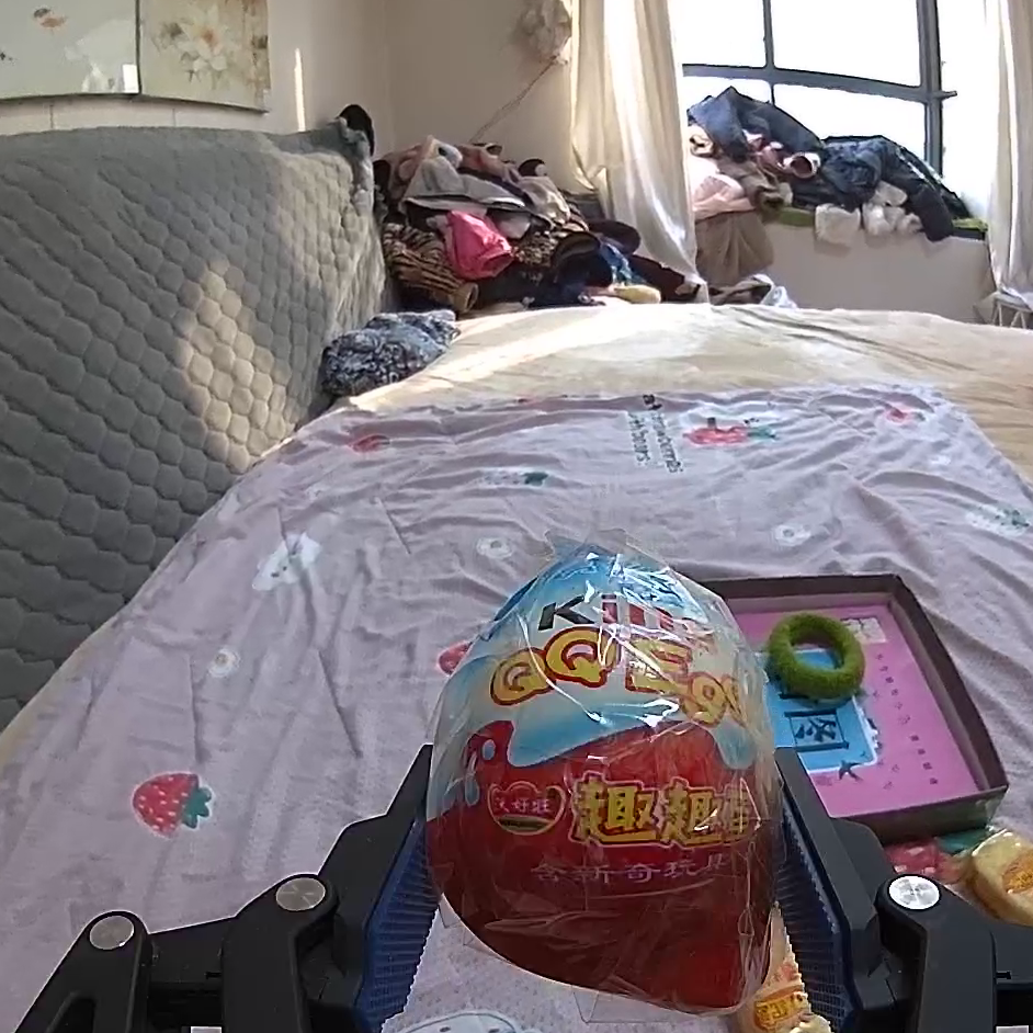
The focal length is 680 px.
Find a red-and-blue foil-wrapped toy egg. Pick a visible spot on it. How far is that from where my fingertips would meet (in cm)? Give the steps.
Where the fingertips would meet: at (613, 762), depth ~ 13.1 cm
Red-and-blue foil-wrapped toy egg: at (603, 776), depth ~ 8.1 cm
Forward = object depth - fingertip depth = 8.1 - 13.1 = -5.0 cm
Right of the fingertips ~ -0.1 cm
Down from the fingertips ~ -1.1 cm
Distance = sqrt(forward**2 + right**2 + down**2) = sqrt((-5.0)**2 + (-0.1)**2 + (-1.1)**2) = 5.1 cm
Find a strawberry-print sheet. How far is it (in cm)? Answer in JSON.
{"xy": [256, 703], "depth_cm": 45.9}
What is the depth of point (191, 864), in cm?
33.2
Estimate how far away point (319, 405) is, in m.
1.166
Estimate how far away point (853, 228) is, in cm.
244.9
